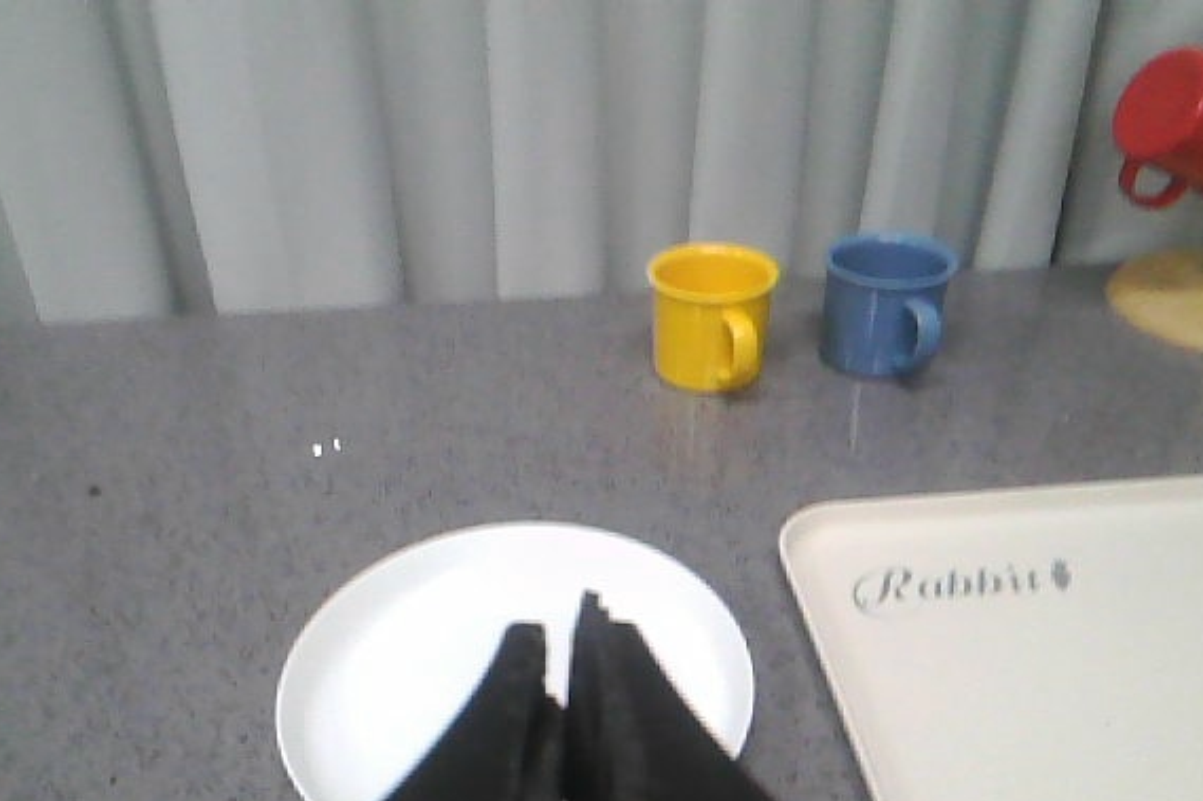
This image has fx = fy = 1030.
After turning the printed photo 180 degrees, which side of the red cup seen at column 1182, row 115 is the blue cup seen at column 886, row 275 on, left or right?
right
Which way, left or right in the camera view, would the red cup seen at column 1182, row 115 need to slide to close the horizontal gap with the blue cup seen at column 886, row 275?
left
